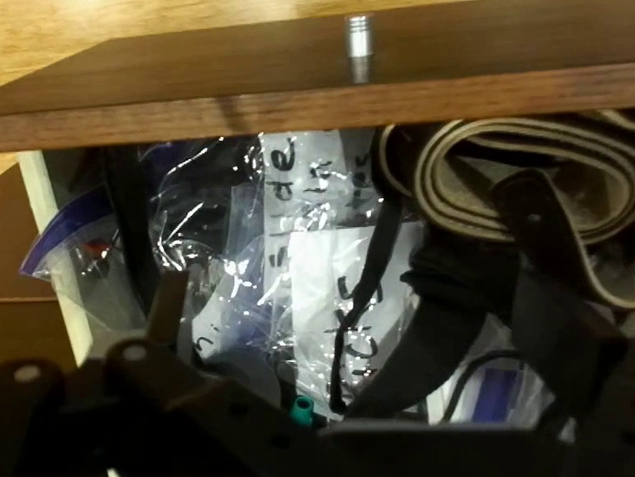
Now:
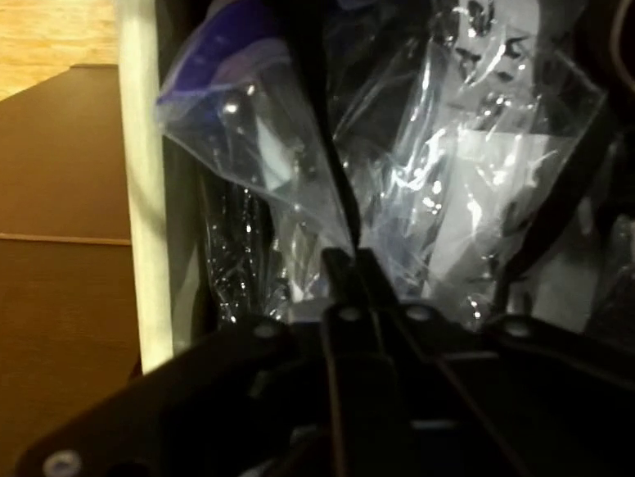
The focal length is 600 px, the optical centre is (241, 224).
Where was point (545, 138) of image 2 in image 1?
[358, 231]
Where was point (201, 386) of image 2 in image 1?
on the gripper
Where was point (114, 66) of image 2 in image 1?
hidden
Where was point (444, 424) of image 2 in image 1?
on the gripper
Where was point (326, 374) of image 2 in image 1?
on the gripper
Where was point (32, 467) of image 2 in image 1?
on the gripper
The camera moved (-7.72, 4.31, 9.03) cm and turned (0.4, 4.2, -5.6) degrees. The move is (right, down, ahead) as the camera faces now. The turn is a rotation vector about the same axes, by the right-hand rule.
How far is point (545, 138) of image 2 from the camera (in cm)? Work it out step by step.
In image 1: (358, 231)
Lens distortion: small
With the camera's turn undone = (358, 231) rotated by (-0.4, -4.2, 5.6) degrees = (312, 244)
Disparity in x = 312 − 545 = -233 px
Pixels from centre = 312 − 241 = 71 px
Depth = (focal length × move right − pixels from centre × move ahead) / disparity = (600 × (-7.72) − 71 × 9.03) / (-233) = (-4632 − 641.13) / (-233) = -5273.13 / (-233) = 22.6 cm
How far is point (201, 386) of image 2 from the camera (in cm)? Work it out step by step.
In image 1: it moves with the camera, so can't triangulate
Estimated depth ≈ 10.3 cm
